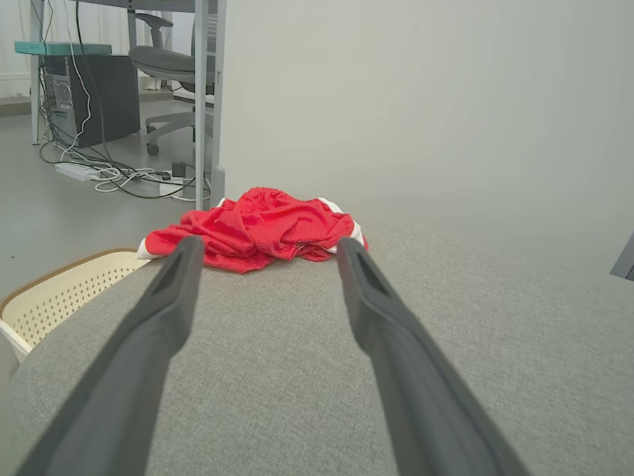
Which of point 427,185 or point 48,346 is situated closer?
point 48,346

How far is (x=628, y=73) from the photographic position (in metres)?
0.62

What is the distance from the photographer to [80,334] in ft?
0.91

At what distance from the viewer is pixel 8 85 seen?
2202mm

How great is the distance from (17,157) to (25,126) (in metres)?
0.70

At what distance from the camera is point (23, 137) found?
187.9 cm

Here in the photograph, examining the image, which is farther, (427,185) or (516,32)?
(427,185)

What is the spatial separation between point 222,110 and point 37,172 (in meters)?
1.15

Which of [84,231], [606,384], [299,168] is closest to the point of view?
[606,384]

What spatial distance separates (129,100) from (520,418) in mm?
2311

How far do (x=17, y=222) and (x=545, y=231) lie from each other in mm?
1538

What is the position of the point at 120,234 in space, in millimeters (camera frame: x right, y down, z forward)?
(-651, -10, 1092)

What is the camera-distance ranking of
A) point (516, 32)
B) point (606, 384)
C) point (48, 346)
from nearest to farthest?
point (48, 346), point (606, 384), point (516, 32)

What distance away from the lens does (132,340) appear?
66 millimetres

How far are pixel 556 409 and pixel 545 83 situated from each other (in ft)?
2.06

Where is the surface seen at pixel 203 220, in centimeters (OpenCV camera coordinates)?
(-13.4, -2.0, 40.0)

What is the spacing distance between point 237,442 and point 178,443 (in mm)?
38

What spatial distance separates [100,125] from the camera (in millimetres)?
1785

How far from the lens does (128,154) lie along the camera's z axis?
174.8cm

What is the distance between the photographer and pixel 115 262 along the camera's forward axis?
2.452 feet

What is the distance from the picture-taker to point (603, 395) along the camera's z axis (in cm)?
28.0

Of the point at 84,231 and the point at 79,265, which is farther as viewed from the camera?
the point at 84,231

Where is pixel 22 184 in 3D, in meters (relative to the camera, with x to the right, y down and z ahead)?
(-1.256, -0.227, 1.331)
